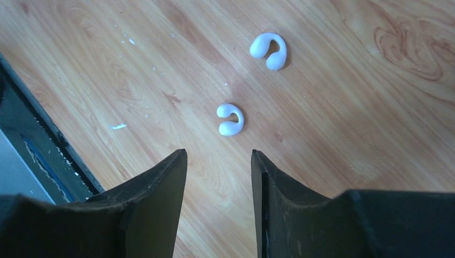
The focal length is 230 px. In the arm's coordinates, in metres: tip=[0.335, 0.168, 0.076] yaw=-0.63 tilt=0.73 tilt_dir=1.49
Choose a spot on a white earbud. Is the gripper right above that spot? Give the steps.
White earbud: pixel (231, 127)
Where the gripper would land: (249, 130)
Offset right in the picture ≈ -0.012 m
Offset up in the picture ≈ 0.003 m
Picture right, in the arm's axes = (cos(yaw), sin(yaw)) = (cos(-0.63), sin(-0.63)) = (0.808, -0.589)
Picture up, in the arm's axes = (-sin(yaw), cos(yaw)) = (0.589, 0.808)
Move = offset right × picture right + offset up × picture up = -0.012 × (0.808, -0.589) + 0.003 × (0.589, 0.808) = (-0.008, 0.009) m
New position = tip + move = (0.335, 0.168) + (-0.008, 0.009) = (0.327, 0.177) m
Distance to move = √((-0.008)² + 0.009²) = 0.012 m
Lined up (within 0.02 m)? 0.012 < 0.02, so yes
